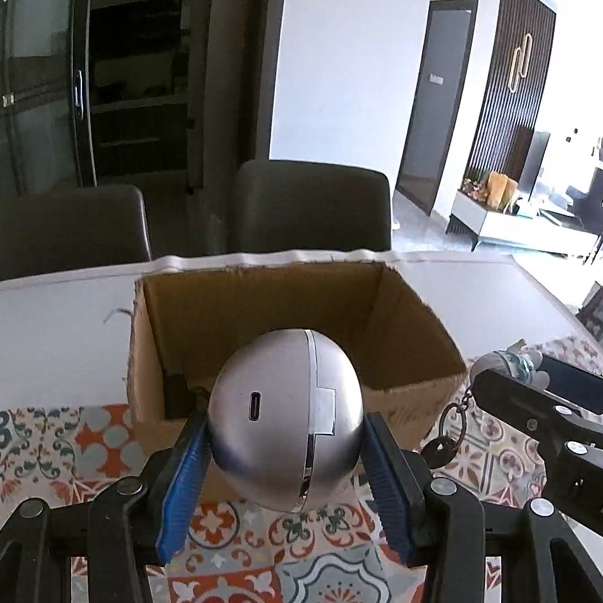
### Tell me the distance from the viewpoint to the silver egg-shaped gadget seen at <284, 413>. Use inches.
about 4.0 inches

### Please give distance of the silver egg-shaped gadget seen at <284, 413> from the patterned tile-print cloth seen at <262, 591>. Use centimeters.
about 23.2 centimeters

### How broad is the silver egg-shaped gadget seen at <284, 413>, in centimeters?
about 4.9 centimeters

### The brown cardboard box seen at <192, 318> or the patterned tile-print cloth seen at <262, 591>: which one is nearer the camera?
the patterned tile-print cloth

